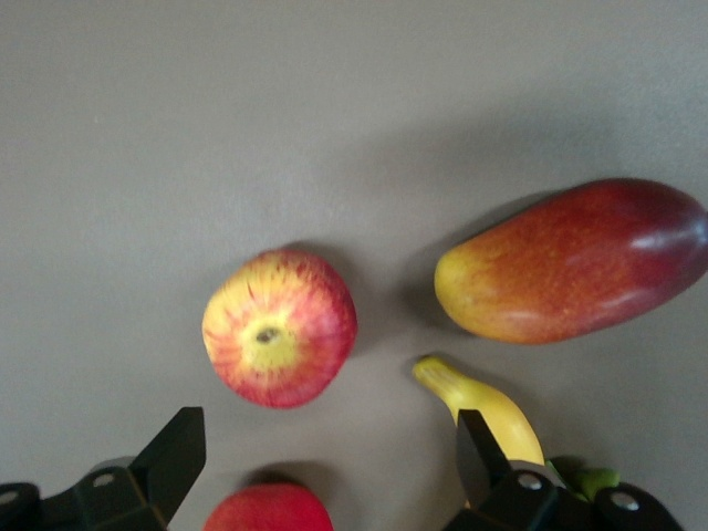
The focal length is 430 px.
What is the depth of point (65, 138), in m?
0.241
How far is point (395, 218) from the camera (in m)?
0.233
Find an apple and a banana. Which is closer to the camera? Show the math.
Apple: pixel (279, 325), depth ≈ 18.8 cm
Banana: pixel (460, 392), depth ≈ 23.0 cm
Compare the depths: 18.8 < 23.0
Closer to the camera: apple
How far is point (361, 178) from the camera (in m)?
0.231
